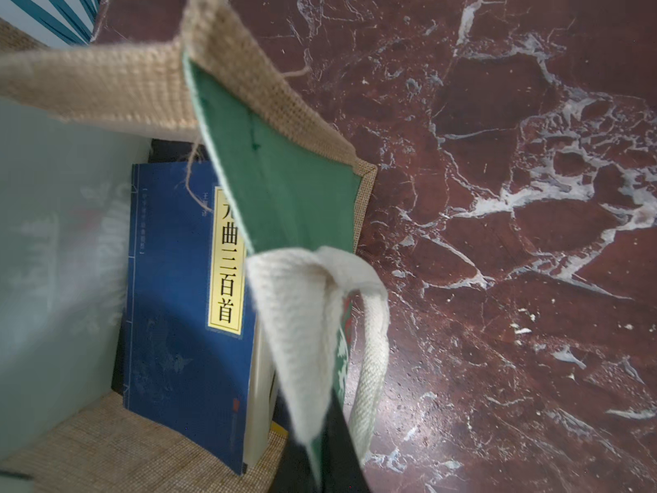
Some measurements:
Question: Which of these is closer to the viewer: the spot at (403, 105) or the spot at (125, 305)?
Answer: The spot at (125, 305)

Question: Which of these is closer to the viewer: the spot at (106, 234) or the spot at (468, 55)?
Answer: The spot at (106, 234)

Question: Which of these is closer to the viewer: the spot at (125, 168) or the spot at (640, 270)?
Answer: The spot at (125, 168)

Question: Give me the direct distance from the spot at (106, 234) to the spot at (468, 55).
Answer: Approximately 35.1cm

Question: From this vantage point, how far off is the spot at (484, 128)?
Answer: Approximately 26.7cm

